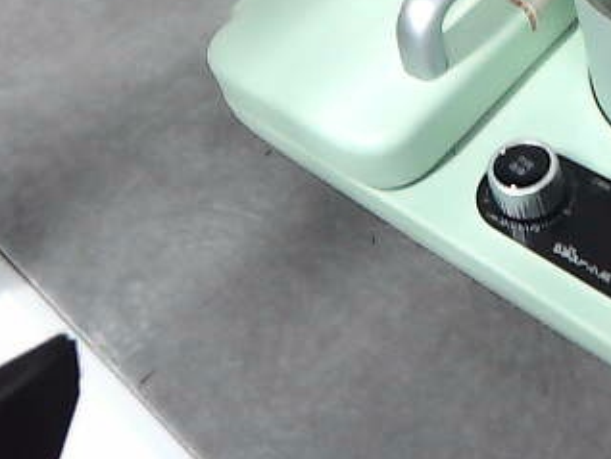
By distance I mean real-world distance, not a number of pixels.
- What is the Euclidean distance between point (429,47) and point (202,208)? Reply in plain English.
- It's about 20.4 centimeters.
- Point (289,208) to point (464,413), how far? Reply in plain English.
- About 17.3 centimeters.
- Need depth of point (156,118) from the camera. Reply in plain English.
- Its depth is about 61.8 centimeters.
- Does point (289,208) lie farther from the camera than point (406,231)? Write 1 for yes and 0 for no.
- 1
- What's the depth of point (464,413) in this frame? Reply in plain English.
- 41.0 centimeters from the camera.
